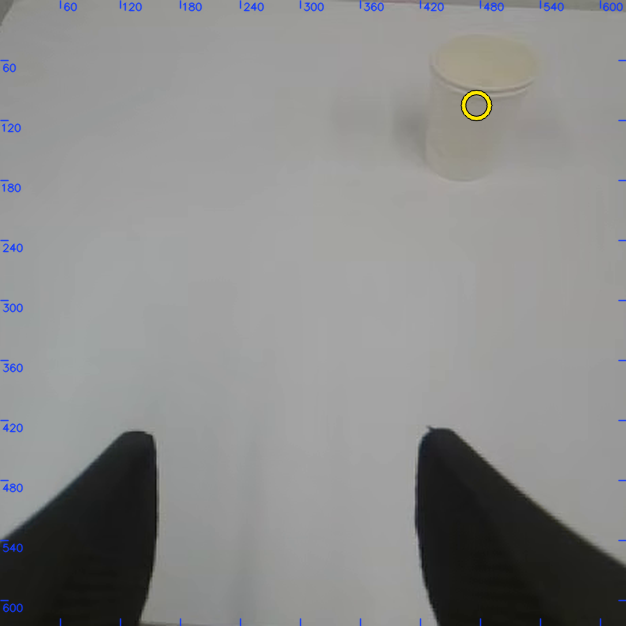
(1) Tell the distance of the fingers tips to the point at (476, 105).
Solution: Approximately 0.401m.
